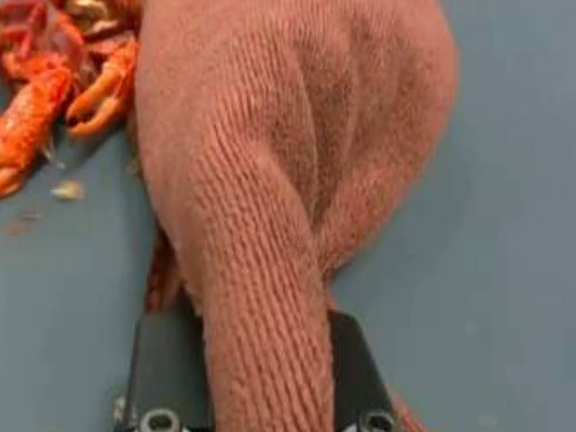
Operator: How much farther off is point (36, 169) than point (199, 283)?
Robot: It's 6.8 cm farther away.
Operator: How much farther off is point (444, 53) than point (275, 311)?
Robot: It's 6.9 cm farther away.
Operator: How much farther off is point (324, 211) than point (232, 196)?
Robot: It's 3.8 cm farther away.
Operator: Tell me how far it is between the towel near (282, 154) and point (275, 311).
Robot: I'd say 3.2 cm.
